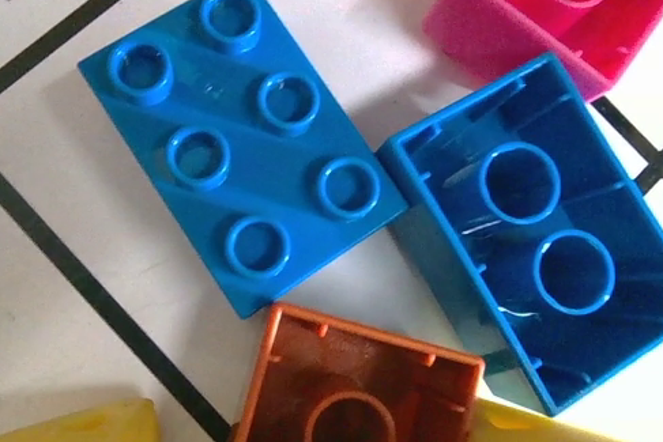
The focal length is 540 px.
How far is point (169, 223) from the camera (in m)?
0.100
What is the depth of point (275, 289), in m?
0.081
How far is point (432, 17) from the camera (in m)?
0.104
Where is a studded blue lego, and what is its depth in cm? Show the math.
Position in the image: (241, 140)
Opposite edges: (162, 14), (325, 264)
Size in pixels = sqrt((325 - 162)**2 + (264 - 14)**2) = 298 px
Real size ~ 4.7 cm
Depth = focal length * real size / size in pixels = 540 * 4.7 / 298 = 8.5 cm
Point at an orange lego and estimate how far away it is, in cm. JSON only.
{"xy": [343, 433], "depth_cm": 8.9}
